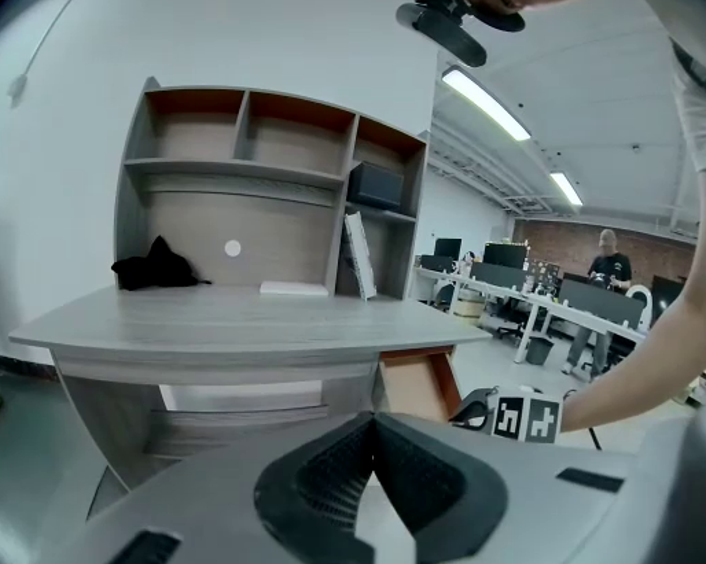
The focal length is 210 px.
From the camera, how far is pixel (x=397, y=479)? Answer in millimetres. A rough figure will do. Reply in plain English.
Depth: 70 mm.
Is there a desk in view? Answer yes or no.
Yes.
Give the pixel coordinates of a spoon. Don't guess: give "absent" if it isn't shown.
absent
